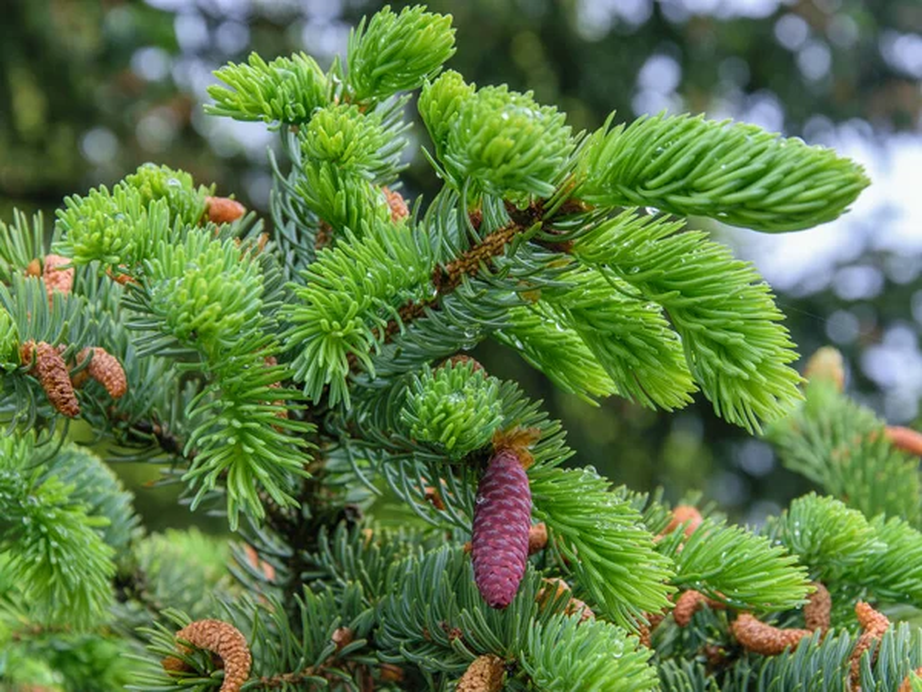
Question: Need depth of the pink pine cone at [501, 529] from the camera.
A: 15.4 in
B: 3.2 in
C: 7.0 in
D: 33.7 in
Answer: A: 15.4 in

Question: How far is the spruce branch at [718, 173] from me, looking through this camera?
A: 14.2 in
B: 7.2 in
Answer: A: 14.2 in

Question: What's the z-distance of the spot at [91, 580] from the camera?
A: 18.6 in
B: 35.7 in
Answer: A: 18.6 in

Question: depth of the small brown cone at [867, 638]
A: 17.2 in
B: 36.4 in
Answer: A: 17.2 in

Question: Tell me the distance between the camera and the spot at [318, 85].
A: 8.6 in
B: 17.0 in
Answer: B: 17.0 in

